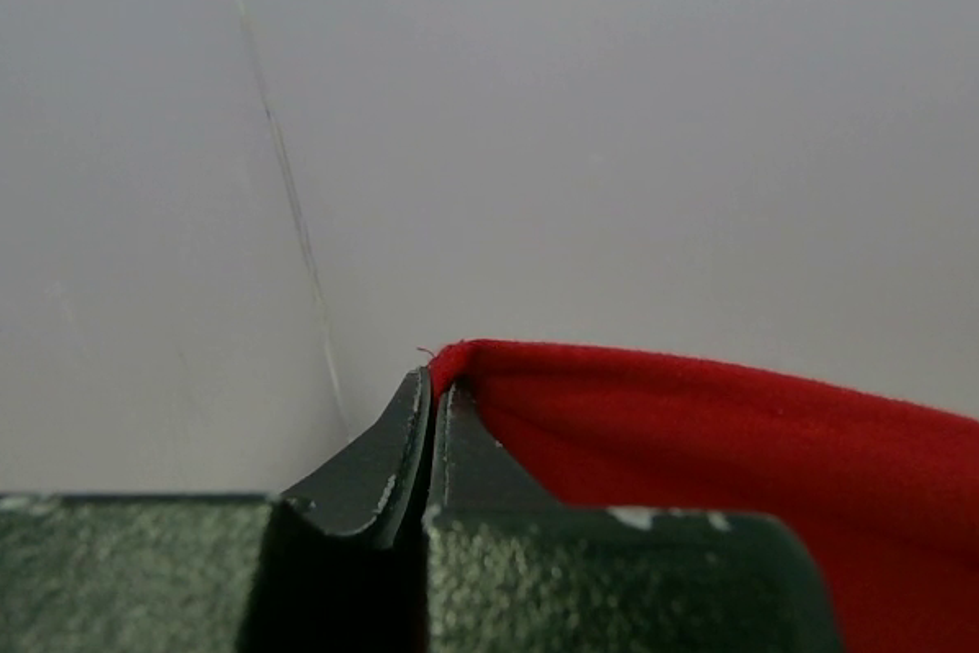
sideways move to the red fabric at (x=879, y=481): Right 0.099 metres.
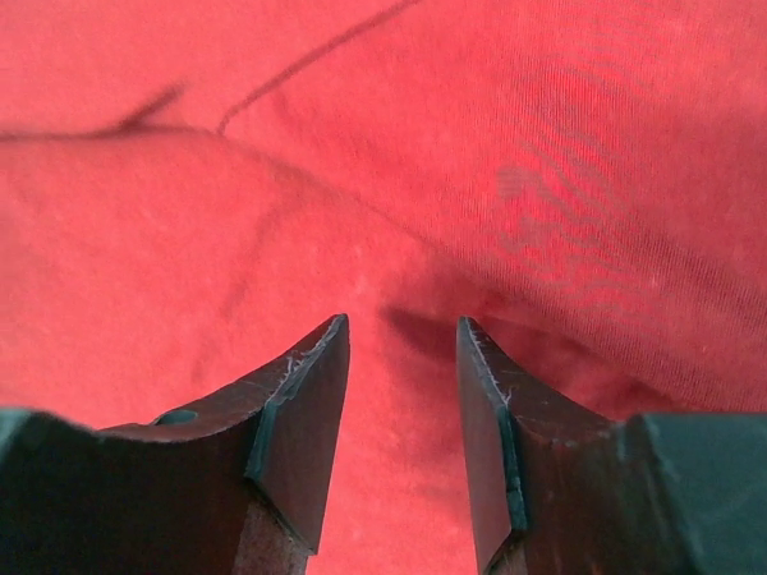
sideways move to the red fabric at (x=564, y=153): Right 0.041 metres.
